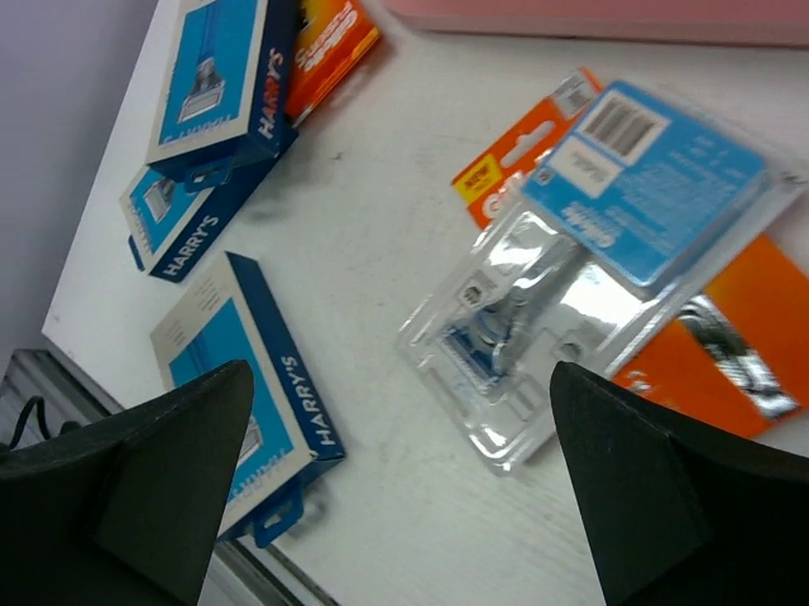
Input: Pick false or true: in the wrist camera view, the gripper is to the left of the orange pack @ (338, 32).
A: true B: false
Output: B
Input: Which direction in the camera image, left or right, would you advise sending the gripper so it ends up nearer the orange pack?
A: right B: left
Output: B
